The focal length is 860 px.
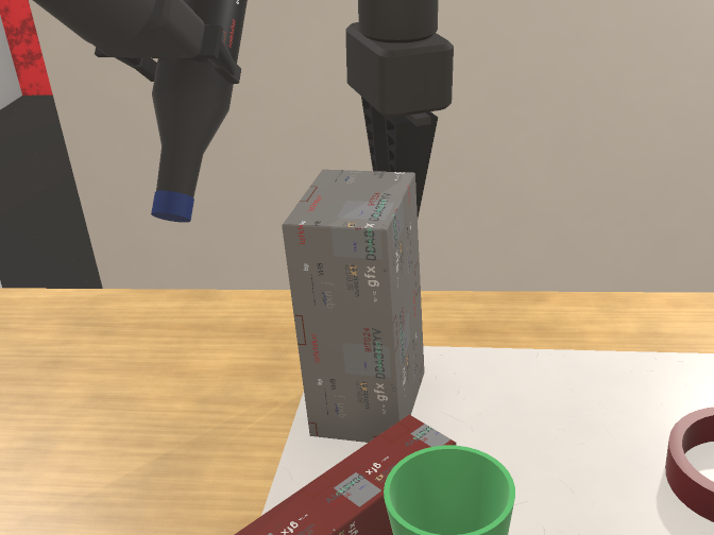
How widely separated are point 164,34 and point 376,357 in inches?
10.10

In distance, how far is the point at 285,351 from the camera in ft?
2.413

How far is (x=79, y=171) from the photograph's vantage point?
107.1 cm

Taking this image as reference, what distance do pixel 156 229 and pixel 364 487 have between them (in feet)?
2.124

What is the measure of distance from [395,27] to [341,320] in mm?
203

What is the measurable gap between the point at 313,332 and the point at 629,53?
0.525m

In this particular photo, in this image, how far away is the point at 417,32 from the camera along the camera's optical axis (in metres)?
0.593

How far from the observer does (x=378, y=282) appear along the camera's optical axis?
554mm

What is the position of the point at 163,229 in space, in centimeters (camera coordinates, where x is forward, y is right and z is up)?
(109.6, -24.4, 4.8)

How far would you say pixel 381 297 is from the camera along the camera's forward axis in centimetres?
55.9

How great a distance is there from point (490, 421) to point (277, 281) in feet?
1.723

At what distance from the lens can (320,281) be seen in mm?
565

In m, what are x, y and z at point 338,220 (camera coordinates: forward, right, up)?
(0.550, -0.012, 0.030)

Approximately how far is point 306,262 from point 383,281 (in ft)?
0.169

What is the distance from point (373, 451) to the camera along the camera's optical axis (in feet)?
1.840

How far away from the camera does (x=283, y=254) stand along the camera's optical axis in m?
1.090

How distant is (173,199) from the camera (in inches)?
25.62

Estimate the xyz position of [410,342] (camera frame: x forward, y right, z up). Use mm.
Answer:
(629, 39, -55)
